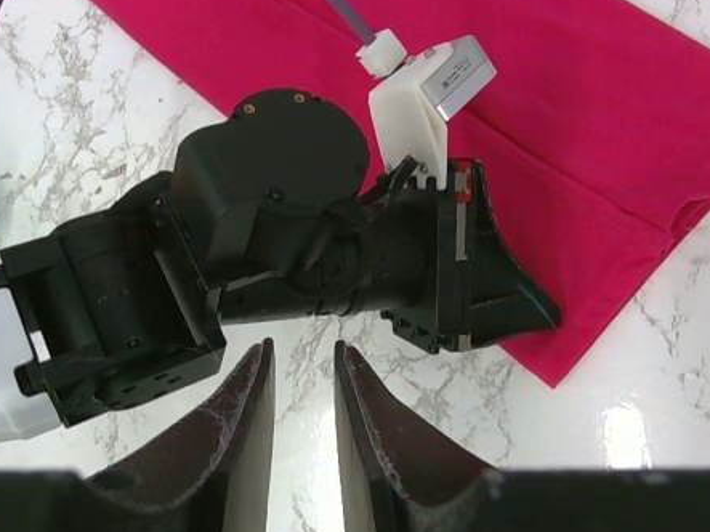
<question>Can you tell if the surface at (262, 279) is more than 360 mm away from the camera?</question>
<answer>no</answer>
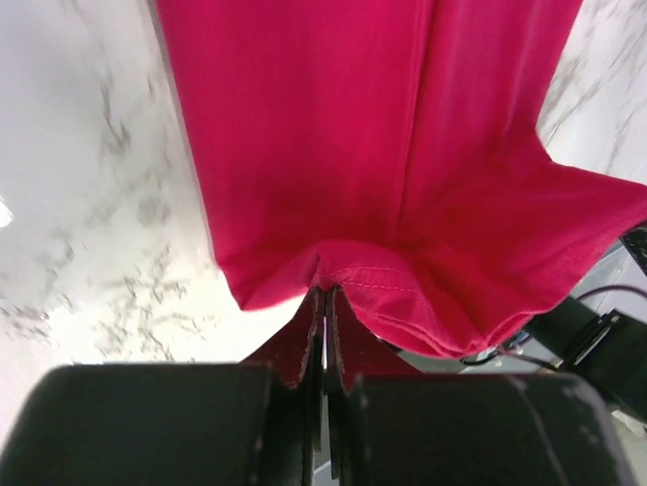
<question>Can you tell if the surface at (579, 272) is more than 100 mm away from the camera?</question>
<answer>yes</answer>
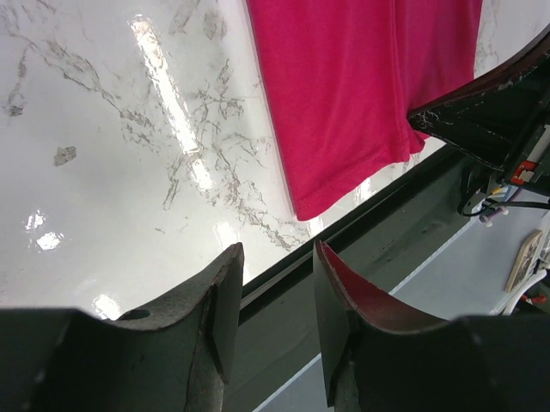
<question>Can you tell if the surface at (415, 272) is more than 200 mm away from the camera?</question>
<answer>yes</answer>
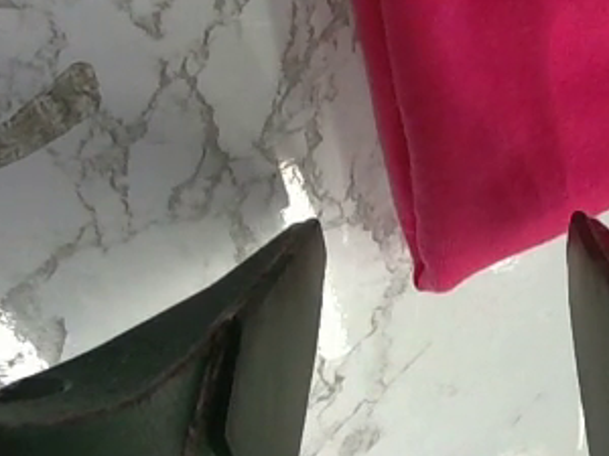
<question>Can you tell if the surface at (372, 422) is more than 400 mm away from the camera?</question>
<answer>no</answer>
